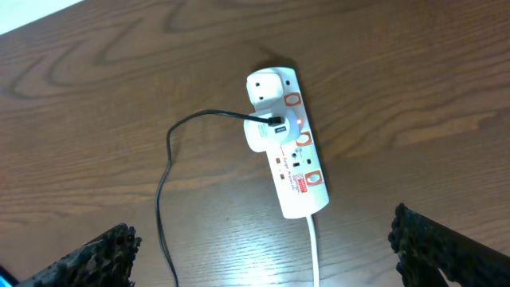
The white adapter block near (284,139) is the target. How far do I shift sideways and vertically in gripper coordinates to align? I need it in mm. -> The gripper should go 37 mm right and 58 mm down.
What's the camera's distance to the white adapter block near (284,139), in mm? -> I'd say 318 mm.
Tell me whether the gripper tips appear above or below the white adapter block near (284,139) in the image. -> The gripper tips appear below the white adapter block near (284,139) in the image.
